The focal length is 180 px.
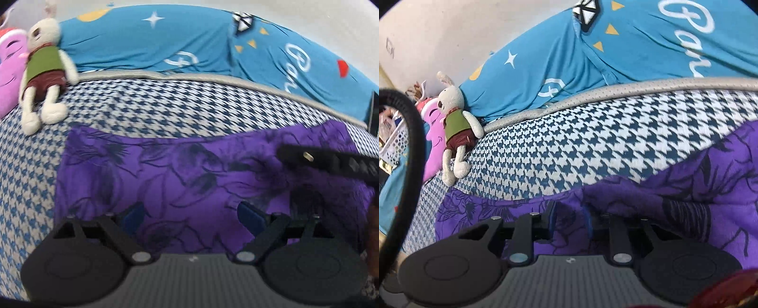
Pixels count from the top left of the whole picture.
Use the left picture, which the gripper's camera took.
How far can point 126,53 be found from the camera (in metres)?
0.34

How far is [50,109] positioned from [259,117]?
38.5cm

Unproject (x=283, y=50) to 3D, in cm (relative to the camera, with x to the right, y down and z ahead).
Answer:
(21.3, -27.3, 32.2)

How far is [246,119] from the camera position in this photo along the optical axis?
293 mm

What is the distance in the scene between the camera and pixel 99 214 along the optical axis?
0.16 metres

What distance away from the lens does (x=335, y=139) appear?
8.89 inches

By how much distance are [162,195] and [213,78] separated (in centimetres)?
28.8

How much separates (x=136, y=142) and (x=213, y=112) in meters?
0.14

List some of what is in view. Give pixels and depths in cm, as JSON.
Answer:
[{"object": "houndstooth bed cover", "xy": [133, 109], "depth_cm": 28.1}]

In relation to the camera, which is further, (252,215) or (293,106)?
(293,106)

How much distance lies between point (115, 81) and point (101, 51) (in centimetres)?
11.1

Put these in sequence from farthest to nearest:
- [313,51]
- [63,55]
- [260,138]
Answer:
[313,51]
[63,55]
[260,138]

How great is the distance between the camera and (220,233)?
0.17 metres

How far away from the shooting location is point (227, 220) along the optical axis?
18.1cm

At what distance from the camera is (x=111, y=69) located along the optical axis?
350 millimetres

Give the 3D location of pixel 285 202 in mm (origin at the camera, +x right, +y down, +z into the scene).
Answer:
(112, 47, 194)

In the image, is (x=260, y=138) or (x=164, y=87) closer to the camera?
(x=260, y=138)

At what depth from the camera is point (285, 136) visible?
21.0 centimetres
